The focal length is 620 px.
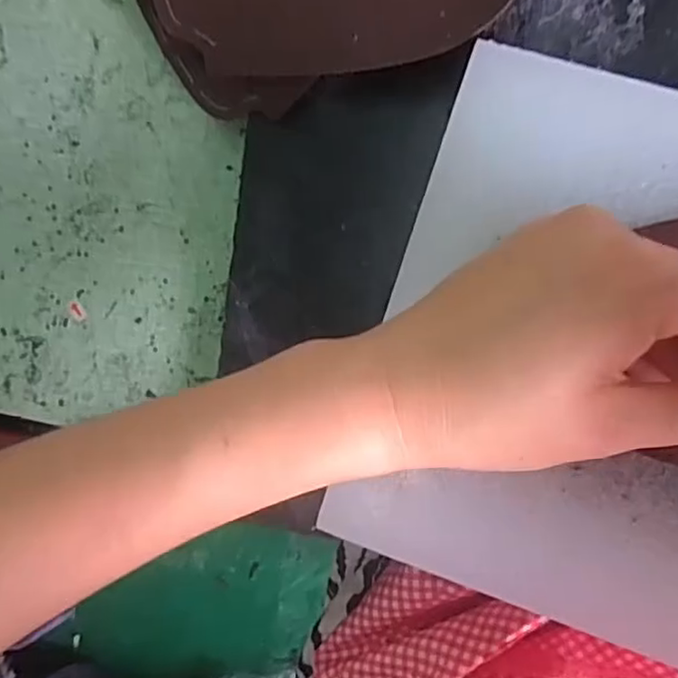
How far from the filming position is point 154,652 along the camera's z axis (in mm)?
1102

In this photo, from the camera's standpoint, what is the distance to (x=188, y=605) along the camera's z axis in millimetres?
1106

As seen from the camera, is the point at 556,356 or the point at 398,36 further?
the point at 398,36

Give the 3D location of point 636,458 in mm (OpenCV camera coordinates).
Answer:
(110, 44, 219)

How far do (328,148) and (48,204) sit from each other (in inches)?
6.07

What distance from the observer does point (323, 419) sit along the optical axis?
0.17 meters

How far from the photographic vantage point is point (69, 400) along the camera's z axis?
13.12 inches

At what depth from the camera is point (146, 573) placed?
3.650 feet

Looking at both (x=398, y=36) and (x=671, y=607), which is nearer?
(x=671, y=607)

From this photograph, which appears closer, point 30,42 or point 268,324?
point 268,324

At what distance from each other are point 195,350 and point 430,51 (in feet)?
0.58

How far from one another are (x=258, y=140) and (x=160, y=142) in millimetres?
63

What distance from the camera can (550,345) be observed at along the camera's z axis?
0.15 metres

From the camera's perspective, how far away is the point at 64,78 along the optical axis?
33.0 cm

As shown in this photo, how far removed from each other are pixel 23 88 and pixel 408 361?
27.7 centimetres

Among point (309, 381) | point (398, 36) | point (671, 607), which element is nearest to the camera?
point (309, 381)

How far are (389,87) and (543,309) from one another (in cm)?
15.7

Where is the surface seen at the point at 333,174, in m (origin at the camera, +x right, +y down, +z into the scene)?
(-0.001, -0.072, 0.277)

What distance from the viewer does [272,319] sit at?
0.28m

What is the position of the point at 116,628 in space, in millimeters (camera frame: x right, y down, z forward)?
(-390, 518, 1112)

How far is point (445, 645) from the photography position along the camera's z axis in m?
0.32

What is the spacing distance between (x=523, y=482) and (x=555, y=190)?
0.360 feet

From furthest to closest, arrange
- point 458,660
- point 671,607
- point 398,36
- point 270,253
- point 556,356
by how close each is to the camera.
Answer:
point 458,660, point 270,253, point 398,36, point 671,607, point 556,356
